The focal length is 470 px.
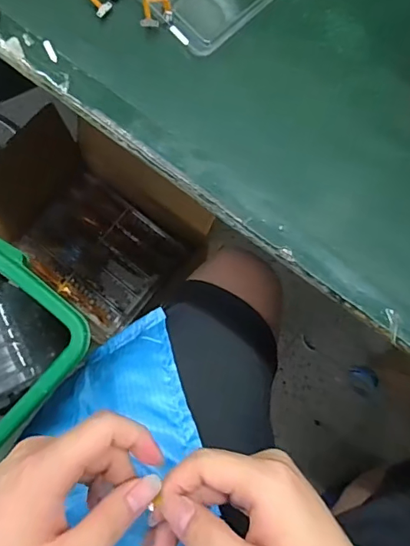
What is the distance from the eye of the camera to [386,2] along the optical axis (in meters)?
0.343

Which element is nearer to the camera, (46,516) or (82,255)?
(46,516)

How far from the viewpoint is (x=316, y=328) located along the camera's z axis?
1021 millimetres

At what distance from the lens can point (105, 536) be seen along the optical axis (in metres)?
0.241

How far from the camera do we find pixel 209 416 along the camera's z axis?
0.558 m

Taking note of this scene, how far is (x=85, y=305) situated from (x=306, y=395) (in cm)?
50.7

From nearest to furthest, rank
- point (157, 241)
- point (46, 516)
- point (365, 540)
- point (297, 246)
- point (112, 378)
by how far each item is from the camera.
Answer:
point (46, 516) < point (297, 246) < point (112, 378) < point (365, 540) < point (157, 241)

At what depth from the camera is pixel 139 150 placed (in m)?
0.312

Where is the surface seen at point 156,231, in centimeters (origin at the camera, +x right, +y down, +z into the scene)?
(-9.4, -8.2, 90.9)

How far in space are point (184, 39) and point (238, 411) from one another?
1.328 ft

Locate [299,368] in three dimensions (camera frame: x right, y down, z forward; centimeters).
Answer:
(20.3, 20.2, 103.1)

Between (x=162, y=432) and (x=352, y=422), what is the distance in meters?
0.686

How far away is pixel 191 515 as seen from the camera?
250 millimetres

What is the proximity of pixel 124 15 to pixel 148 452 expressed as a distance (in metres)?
0.292

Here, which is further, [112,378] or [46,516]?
[112,378]

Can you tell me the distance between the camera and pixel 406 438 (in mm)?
960

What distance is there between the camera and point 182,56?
0.322m

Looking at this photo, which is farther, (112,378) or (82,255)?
(82,255)

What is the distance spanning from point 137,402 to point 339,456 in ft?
2.322

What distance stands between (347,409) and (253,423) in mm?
529

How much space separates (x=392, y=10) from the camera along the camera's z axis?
0.342m

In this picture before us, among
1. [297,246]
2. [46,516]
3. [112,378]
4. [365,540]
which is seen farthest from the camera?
[365,540]

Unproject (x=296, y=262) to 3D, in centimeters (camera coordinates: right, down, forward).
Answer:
(5.8, -0.7, 30.3)
